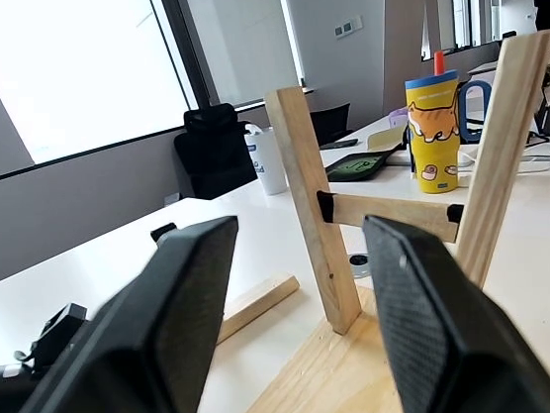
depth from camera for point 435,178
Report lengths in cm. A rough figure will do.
I'd estimate 54 cm.
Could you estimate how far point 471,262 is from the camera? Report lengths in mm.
Approximately 174 mm.
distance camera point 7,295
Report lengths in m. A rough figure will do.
0.62 m or so.
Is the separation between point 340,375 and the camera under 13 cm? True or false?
False
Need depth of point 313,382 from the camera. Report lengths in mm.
Close to 227 mm.
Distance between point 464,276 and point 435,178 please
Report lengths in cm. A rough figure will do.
I get 55 cm.
